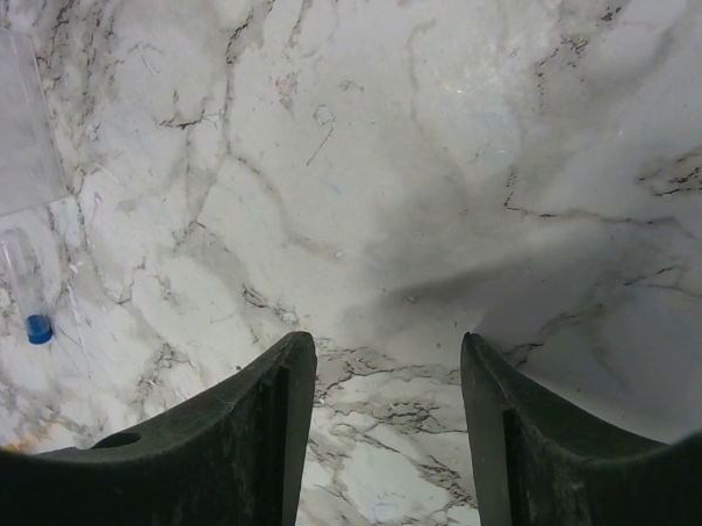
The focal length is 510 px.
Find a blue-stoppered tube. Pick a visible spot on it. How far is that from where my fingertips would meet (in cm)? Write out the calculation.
Where the fingertips would meet: at (387, 345), depth: about 14.9 cm
Blue-stoppered tube: at (29, 296), depth: about 33.6 cm
Ahead = object depth - fingertip depth = 33.6 - 14.9 = 18.7 cm
Right of the fingertips: about -24.8 cm
Down from the fingertips: about -0.9 cm
Distance = sqrt(ahead^2 + right^2 + down^2) = sqrt(18.7^2 + (-24.8)^2 + (-0.9)^2) = 31.1 cm
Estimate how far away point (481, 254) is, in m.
0.14
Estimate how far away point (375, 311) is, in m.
0.17
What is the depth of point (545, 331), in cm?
13.6
